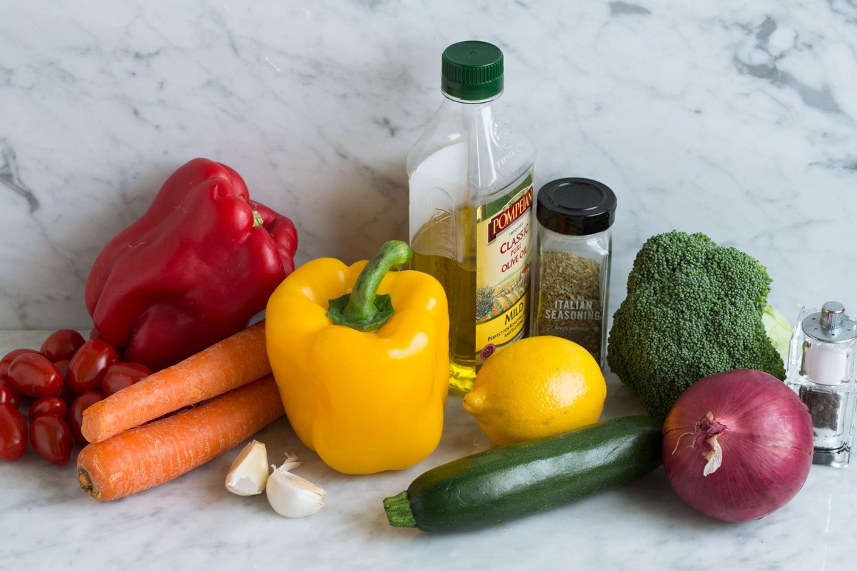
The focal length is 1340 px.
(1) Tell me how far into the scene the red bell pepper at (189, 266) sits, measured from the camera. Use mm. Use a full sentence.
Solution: Relative to the camera, the red bell pepper at (189, 266) sits at a depth of 768 millimetres.
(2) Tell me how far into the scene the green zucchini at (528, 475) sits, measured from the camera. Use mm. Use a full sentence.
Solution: Relative to the camera, the green zucchini at (528, 475) sits at a depth of 701 millimetres.
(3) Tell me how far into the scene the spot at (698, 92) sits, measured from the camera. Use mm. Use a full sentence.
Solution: Relative to the camera, the spot at (698, 92) sits at a depth of 774 millimetres.
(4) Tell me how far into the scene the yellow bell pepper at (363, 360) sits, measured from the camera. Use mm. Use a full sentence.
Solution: Relative to the camera, the yellow bell pepper at (363, 360) sits at a depth of 709 millimetres.
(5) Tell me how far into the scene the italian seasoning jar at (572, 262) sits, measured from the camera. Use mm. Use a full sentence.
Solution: Relative to the camera, the italian seasoning jar at (572, 262) sits at a depth of 777 millimetres.
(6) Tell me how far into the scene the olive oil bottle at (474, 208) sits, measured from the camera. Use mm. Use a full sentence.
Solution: Relative to the camera, the olive oil bottle at (474, 208) sits at a depth of 760 millimetres.
